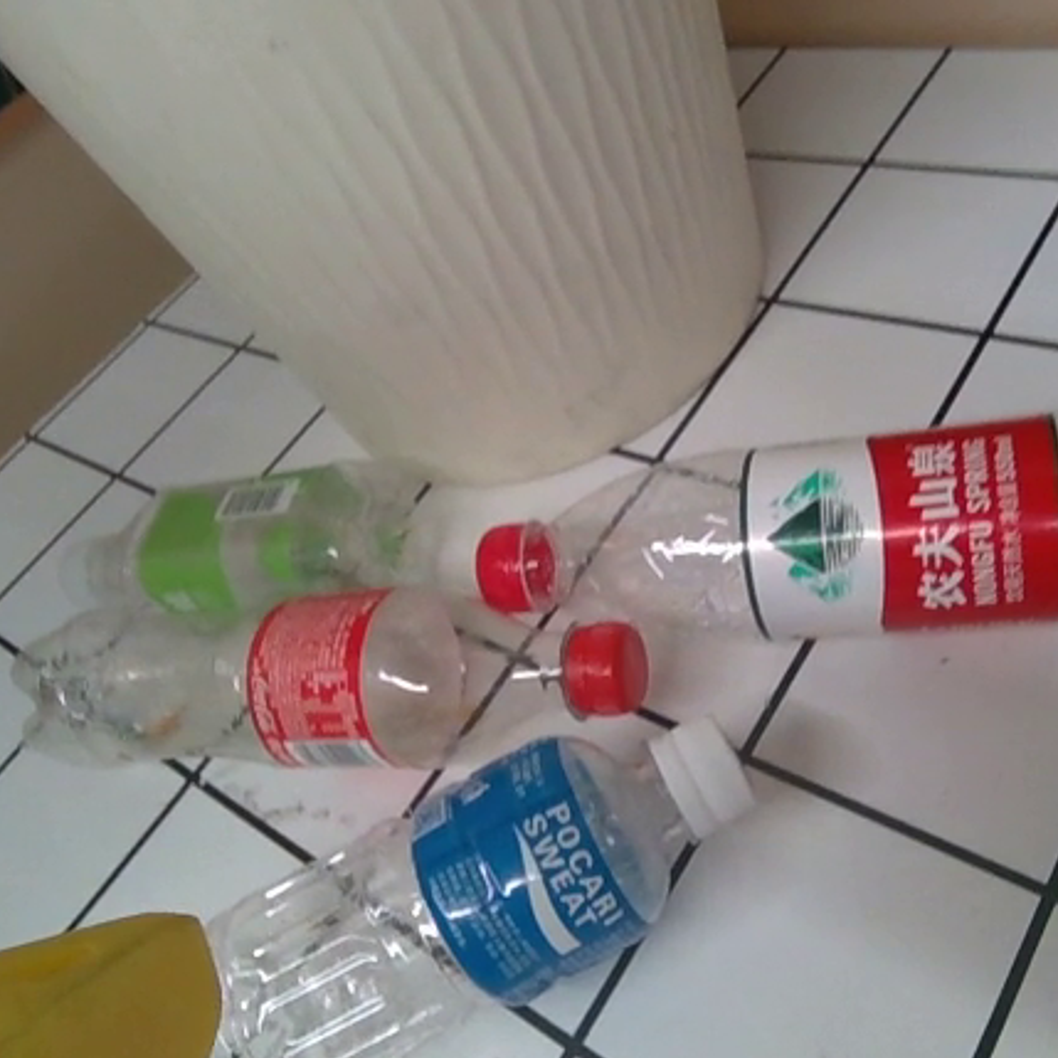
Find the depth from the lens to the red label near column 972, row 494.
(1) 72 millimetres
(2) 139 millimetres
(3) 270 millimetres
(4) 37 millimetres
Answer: 3
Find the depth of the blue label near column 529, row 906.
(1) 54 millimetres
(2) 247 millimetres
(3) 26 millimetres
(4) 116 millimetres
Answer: 2
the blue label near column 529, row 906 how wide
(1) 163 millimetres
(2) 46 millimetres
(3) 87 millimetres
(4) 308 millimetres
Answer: 2
